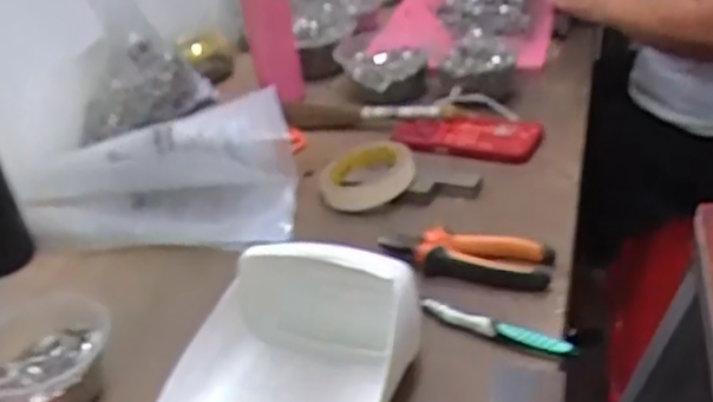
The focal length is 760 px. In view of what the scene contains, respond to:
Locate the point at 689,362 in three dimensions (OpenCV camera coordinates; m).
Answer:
(0.378, 0.182, 0.858)

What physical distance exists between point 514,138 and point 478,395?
399mm

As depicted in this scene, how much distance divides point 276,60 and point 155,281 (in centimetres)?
41.9

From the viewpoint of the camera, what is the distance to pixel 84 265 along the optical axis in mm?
771

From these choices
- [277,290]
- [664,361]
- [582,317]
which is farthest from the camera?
[582,317]

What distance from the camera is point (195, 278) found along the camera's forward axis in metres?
0.768

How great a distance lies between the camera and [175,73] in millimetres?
1008

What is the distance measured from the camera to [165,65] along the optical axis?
99.2 cm

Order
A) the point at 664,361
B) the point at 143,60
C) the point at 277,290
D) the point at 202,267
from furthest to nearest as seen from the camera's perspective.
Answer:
the point at 143,60, the point at 664,361, the point at 202,267, the point at 277,290

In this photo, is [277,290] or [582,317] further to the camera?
[582,317]

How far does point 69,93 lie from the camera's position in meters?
1.008

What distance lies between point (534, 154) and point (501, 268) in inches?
9.29

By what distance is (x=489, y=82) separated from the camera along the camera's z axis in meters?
1.013

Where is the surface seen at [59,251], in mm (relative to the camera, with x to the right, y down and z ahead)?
(-304, 51, 775)

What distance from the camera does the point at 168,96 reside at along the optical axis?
1.000 m

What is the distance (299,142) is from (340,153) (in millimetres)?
55

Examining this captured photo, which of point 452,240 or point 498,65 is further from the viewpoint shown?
point 498,65

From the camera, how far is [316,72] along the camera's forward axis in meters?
1.071

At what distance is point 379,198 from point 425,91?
0.399 m

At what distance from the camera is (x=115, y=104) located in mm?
958

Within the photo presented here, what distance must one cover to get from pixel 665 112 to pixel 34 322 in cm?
96.6

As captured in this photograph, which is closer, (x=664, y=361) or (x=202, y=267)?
(x=202, y=267)

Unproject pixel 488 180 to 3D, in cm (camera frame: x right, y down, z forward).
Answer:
(13.8, -2.2, 79.5)
